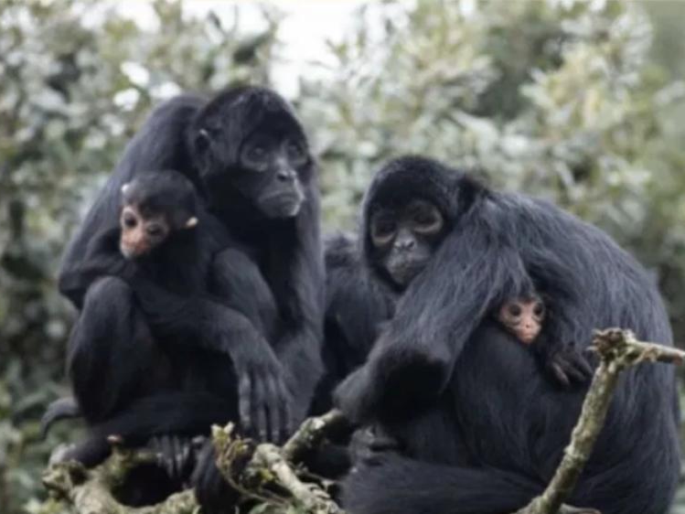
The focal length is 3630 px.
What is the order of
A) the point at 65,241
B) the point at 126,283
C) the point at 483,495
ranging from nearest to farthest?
1. the point at 483,495
2. the point at 126,283
3. the point at 65,241

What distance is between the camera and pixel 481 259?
15.9 meters

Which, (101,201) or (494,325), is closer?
(494,325)

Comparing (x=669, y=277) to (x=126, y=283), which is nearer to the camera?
(x=126, y=283)

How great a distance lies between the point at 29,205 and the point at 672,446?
29.9 ft

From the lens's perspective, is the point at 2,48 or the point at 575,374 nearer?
the point at 575,374

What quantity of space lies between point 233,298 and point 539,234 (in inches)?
99.7

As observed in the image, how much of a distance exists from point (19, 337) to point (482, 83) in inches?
155

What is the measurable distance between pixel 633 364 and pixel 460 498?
3603 millimetres

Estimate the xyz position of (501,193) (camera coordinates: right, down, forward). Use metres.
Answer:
(0.74, -0.29, 16.81)

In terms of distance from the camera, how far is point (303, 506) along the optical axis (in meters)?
13.5

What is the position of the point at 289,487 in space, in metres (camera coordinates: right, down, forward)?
(-0.20, 0.88, 13.82)

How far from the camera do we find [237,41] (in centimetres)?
2497

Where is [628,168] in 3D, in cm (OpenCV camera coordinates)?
(199, -61, 2515)

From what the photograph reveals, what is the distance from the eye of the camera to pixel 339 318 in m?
20.0

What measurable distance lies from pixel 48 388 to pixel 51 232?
1082mm

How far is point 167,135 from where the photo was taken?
63.2 feet

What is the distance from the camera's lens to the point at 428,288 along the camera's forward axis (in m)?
15.8

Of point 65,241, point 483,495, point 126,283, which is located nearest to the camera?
point 483,495

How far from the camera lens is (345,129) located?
976 inches

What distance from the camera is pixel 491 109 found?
95.8 ft

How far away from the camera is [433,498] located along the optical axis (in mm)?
15007

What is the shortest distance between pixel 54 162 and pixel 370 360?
856cm
